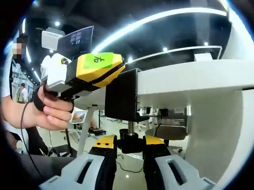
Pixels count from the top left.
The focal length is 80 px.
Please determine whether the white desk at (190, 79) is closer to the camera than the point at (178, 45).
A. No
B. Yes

B

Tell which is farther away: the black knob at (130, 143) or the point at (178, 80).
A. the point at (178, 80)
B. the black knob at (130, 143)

B

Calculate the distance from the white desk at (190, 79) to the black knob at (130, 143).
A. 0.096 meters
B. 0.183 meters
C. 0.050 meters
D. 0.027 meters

A

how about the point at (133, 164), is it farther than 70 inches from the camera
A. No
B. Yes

A

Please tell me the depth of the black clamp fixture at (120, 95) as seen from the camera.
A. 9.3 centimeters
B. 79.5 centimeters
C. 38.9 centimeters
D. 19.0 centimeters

A

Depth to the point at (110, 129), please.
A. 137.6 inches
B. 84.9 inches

B

